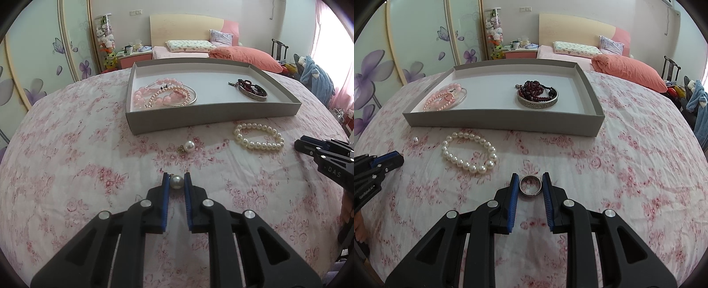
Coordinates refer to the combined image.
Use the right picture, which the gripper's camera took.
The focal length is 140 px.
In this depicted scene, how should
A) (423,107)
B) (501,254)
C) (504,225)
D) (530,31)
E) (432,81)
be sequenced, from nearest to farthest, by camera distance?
(504,225) < (501,254) < (423,107) < (432,81) < (530,31)

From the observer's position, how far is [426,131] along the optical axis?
7.13 inches

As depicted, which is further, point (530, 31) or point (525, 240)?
point (530, 31)

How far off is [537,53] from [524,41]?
0.412 metres

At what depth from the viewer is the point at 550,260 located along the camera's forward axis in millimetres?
82

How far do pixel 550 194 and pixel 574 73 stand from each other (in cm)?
28.7

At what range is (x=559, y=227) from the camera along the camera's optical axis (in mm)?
64

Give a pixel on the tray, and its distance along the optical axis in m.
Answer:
[498,121], 0.161 m

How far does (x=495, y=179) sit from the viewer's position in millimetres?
132

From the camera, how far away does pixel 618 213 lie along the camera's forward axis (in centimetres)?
10.2

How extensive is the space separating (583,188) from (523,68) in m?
0.292

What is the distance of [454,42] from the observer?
1.058 m

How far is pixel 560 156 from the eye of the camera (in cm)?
14.9

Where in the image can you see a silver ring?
(530, 187)

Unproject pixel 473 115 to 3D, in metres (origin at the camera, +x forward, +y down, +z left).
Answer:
(0.157, -0.035, 0.071)

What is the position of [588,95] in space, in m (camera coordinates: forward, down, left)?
(0.198, -0.079, -0.093)

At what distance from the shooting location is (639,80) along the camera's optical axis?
2.566 ft

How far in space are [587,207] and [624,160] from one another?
8.1cm

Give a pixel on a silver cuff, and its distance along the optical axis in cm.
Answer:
(536, 104), 19.5 cm

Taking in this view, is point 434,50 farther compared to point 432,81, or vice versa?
point 434,50
